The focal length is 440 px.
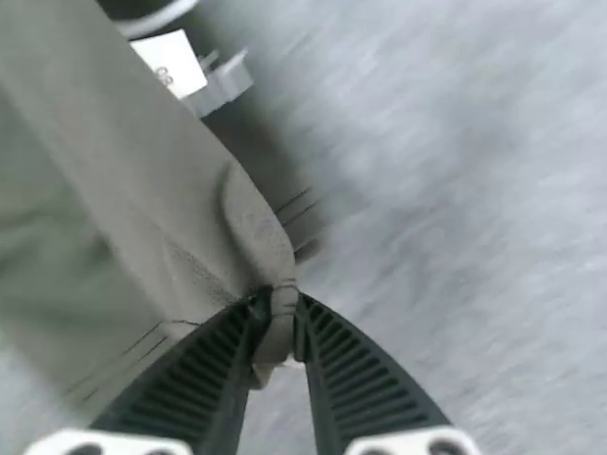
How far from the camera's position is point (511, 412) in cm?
26.6

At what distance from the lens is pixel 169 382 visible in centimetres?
9.0

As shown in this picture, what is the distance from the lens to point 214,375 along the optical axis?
9.6 cm

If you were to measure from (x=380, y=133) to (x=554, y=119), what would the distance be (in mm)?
98

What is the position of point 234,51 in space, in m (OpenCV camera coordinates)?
(-0.028, -0.073, 0.184)

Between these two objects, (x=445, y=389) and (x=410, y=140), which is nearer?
(x=410, y=140)

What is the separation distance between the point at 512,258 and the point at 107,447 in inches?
8.92

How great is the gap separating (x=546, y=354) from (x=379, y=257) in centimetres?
13.1

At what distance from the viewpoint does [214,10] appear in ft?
0.59

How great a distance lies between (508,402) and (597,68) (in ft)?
0.64

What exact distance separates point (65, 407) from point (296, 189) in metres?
0.14

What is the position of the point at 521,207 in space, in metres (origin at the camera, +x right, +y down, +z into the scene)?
(0.117, -0.011, 0.237)

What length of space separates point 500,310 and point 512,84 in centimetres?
12.2

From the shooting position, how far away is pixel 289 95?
194 mm

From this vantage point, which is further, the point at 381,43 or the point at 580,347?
the point at 580,347

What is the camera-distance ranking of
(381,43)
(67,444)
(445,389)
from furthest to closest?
1. (445,389)
2. (381,43)
3. (67,444)

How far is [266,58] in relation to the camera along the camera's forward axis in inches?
7.40

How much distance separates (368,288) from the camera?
0.22m

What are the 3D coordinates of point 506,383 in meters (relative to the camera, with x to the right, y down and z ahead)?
(0.120, 0.093, 0.260)

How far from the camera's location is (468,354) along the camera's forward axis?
249 millimetres

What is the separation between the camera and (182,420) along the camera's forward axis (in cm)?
8.2

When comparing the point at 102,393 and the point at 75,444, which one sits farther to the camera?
the point at 102,393

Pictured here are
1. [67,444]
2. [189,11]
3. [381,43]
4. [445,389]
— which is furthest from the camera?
[445,389]
